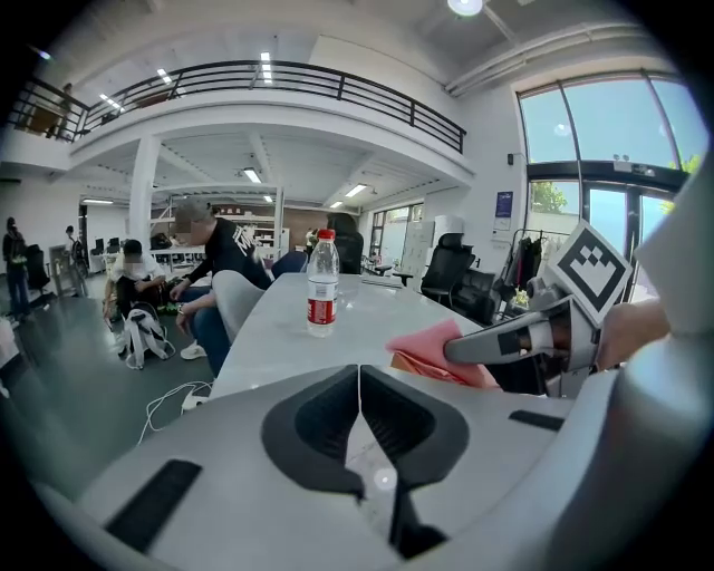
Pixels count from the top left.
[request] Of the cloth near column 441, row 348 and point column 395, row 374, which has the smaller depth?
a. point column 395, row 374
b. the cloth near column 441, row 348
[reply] a
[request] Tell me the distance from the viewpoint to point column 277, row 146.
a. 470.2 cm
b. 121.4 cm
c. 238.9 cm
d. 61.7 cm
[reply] c
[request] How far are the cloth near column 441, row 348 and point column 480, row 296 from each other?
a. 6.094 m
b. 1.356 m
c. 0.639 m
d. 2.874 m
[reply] d
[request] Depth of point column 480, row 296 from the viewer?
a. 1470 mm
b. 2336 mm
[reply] b
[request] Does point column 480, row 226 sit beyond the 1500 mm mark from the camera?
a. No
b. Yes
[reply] b
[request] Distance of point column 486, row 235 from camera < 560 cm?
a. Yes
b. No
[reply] a
